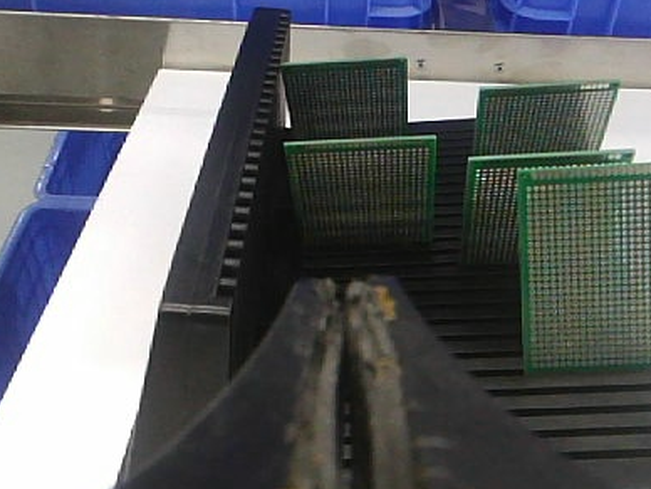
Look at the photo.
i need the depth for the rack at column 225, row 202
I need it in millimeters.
281

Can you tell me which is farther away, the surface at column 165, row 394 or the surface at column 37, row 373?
surface at column 37, row 373

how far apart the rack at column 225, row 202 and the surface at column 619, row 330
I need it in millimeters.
150

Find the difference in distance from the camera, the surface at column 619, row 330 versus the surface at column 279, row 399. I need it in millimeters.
216

